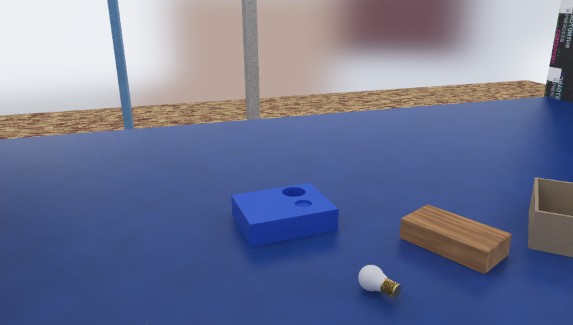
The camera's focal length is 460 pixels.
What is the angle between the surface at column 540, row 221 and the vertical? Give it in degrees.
0
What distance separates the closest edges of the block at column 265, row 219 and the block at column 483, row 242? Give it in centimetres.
7.3
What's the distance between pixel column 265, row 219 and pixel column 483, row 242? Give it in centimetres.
23.3
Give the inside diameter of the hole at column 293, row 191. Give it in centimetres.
3.1
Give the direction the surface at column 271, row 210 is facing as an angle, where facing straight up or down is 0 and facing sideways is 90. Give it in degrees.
0
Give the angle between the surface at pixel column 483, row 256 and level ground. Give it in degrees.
89
